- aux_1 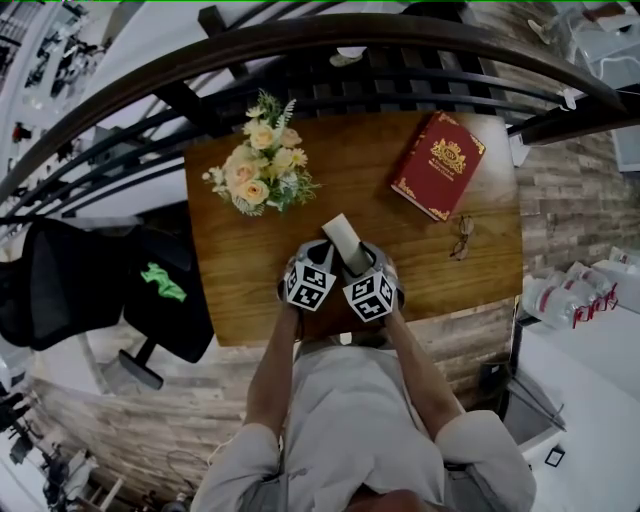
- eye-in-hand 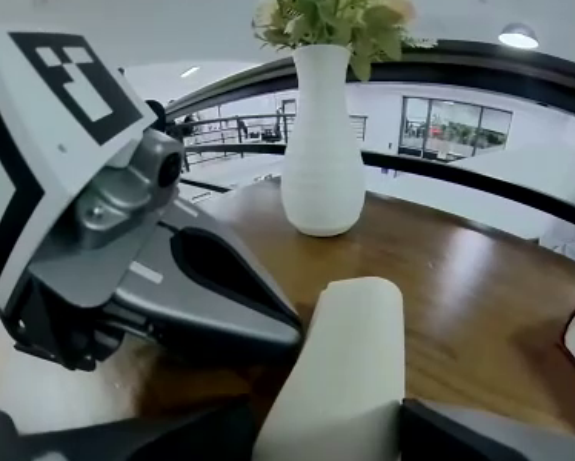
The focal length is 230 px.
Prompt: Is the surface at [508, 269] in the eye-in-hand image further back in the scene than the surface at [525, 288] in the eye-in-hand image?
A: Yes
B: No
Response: A: Yes

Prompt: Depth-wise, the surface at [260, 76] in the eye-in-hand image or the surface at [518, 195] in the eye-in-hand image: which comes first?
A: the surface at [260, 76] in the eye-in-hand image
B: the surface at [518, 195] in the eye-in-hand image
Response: B: the surface at [518, 195] in the eye-in-hand image

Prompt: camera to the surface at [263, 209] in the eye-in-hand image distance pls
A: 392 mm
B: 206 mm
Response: A: 392 mm

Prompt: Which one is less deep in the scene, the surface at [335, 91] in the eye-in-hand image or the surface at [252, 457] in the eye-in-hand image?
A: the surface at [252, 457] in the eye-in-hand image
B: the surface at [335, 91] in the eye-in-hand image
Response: A: the surface at [252, 457] in the eye-in-hand image

